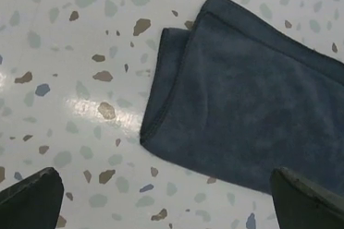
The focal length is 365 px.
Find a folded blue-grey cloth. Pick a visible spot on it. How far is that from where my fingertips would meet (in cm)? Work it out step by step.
Where the fingertips would meet: pixel (164, 173), depth ≈ 14.9 cm
Folded blue-grey cloth: pixel (281, 105), depth ≈ 42.5 cm
Forward = object depth - fingertip depth = 42.5 - 14.9 = 27.6 cm
Right of the fingertips ≈ 13.4 cm
Down from the fingertips ≈ -4.5 cm
Straight-line distance = √(forward² + right² + down²) = √(27.6² + 13.4² + (-4.5)²) = 31.0 cm
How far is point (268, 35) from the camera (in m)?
0.427
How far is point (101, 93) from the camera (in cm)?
39.8
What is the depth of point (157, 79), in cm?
40.5
